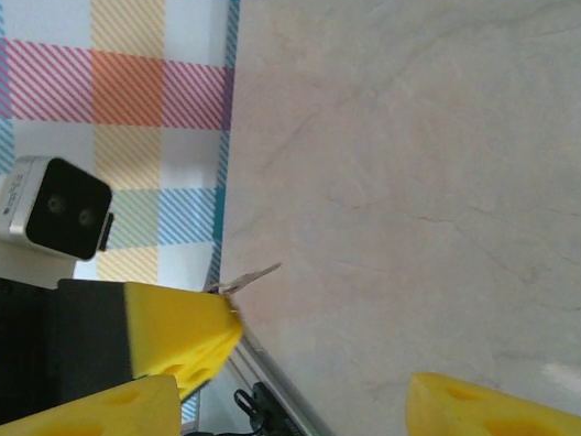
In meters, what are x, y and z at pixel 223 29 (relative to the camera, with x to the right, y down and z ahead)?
(-0.092, -0.259, 0.599)

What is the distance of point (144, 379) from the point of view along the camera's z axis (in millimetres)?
85

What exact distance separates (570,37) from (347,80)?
176 mm

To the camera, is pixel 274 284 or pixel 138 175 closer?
pixel 274 284

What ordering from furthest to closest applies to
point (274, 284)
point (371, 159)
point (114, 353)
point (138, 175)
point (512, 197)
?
point (138, 175) → point (274, 284) → point (371, 159) → point (512, 197) → point (114, 353)

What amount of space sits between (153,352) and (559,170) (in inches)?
8.29

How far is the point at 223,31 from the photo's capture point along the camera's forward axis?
0.600 m

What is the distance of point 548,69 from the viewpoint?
0.224 m

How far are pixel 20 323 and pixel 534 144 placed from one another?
0.256 m

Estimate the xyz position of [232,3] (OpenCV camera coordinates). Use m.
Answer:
(-0.079, -0.292, 0.595)

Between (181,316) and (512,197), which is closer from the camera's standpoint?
(181,316)

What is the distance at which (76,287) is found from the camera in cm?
16.2

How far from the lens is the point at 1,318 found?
0.515ft

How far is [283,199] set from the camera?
1.518 ft

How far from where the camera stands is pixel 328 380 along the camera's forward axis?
40.7 cm

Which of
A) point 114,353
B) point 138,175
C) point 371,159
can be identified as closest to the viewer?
point 114,353

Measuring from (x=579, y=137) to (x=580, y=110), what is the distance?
13mm

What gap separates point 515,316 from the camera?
0.801 feet

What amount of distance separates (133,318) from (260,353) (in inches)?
16.03

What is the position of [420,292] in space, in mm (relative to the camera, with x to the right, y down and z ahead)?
(92, 52, 303)

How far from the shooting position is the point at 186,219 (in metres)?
0.657

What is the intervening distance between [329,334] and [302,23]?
295 mm

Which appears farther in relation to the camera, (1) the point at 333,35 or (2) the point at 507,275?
(1) the point at 333,35
